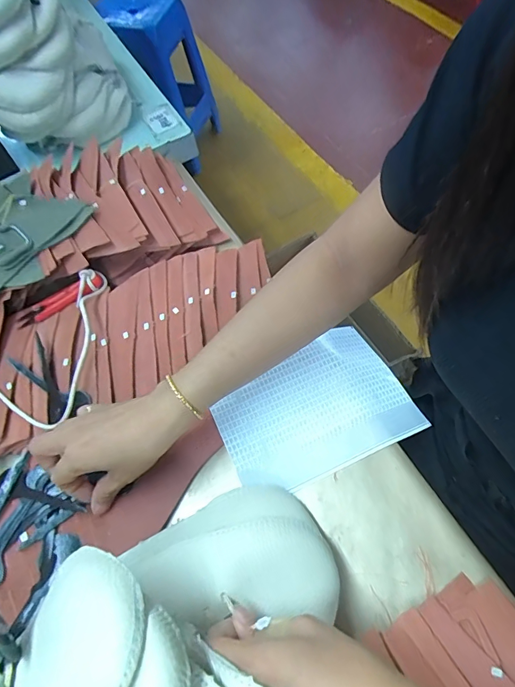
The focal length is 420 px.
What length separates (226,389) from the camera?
1.235 ft

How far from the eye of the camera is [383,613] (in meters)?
0.335

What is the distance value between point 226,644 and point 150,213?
18.05 inches

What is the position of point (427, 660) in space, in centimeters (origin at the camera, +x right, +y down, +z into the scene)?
(13.1, 24.4, 29.5)

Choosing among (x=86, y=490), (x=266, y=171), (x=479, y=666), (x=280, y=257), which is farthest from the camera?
(x=266, y=171)

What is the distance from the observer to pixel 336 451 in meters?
0.411

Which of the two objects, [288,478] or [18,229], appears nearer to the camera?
[288,478]

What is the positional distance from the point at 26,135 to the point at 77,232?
19.5cm

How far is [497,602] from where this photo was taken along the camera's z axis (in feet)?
1.037

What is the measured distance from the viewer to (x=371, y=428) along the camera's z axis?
0.418 m

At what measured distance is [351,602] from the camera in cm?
34.6

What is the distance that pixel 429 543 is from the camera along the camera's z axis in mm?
358

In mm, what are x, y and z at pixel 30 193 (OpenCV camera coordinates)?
(-261, -172, 524)

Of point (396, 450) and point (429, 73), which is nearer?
point (396, 450)

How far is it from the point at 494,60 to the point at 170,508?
1.360ft

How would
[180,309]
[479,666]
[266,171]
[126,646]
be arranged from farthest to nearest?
[266,171] > [180,309] > [479,666] > [126,646]

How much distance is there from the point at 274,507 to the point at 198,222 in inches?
14.93

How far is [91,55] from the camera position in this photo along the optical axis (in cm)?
62.7

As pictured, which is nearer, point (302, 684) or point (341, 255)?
point (302, 684)

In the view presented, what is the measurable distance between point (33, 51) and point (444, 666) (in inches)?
29.83

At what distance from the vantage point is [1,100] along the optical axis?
56.6 cm

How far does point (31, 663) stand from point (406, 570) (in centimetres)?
28.3

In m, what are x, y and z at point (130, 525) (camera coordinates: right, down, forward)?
(-0.117, 0.172, 0.394)
